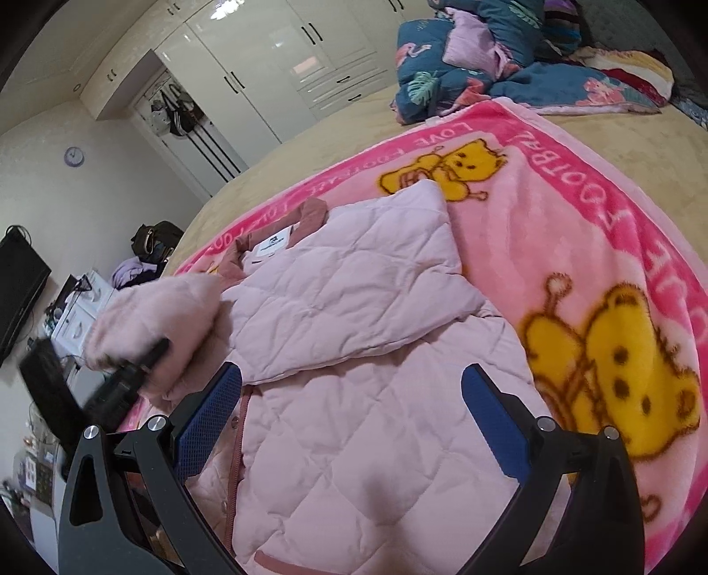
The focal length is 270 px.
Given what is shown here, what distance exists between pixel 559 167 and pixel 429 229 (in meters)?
0.24

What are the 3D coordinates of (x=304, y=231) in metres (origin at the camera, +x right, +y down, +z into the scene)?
(-0.071, -0.088, 0.396)

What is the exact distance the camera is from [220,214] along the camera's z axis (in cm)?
102.4

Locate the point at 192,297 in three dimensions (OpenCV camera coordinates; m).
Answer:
(-0.187, 0.008, 0.279)

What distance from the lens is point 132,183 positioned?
76.31 inches

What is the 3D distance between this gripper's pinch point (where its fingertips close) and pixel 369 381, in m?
0.09

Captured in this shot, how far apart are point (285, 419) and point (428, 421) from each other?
13.1 centimetres

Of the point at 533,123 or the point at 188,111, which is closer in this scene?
the point at 533,123

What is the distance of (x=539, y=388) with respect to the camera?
0.508 ft

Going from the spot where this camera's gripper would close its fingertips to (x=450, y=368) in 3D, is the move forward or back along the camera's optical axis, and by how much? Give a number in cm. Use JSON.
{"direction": "forward", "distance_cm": 4.6}

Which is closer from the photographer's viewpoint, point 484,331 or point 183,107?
point 484,331

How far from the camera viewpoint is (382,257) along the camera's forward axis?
9.93 inches

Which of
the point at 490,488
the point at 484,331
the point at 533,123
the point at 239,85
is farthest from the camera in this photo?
the point at 239,85

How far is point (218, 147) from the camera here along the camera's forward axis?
2585 millimetres

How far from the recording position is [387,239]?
0.26 m

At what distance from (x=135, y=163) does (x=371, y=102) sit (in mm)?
2650

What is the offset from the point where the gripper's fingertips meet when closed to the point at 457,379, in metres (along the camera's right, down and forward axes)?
(0.070, 0.024, 0.037)

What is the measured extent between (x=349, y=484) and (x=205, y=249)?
0.76 meters

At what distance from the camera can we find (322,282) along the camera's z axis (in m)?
0.27

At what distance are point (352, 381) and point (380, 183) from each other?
14.04 inches

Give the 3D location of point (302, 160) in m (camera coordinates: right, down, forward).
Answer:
(-0.182, -0.473, 0.902)

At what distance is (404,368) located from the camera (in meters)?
0.20

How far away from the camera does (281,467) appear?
0.19m

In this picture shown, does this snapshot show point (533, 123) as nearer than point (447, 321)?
No

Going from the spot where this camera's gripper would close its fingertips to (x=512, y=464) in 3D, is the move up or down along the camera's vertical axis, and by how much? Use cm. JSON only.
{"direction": "down", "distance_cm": 1.7}

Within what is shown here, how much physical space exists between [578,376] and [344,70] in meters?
2.59

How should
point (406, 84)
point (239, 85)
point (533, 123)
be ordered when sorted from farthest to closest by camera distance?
point (239, 85)
point (406, 84)
point (533, 123)
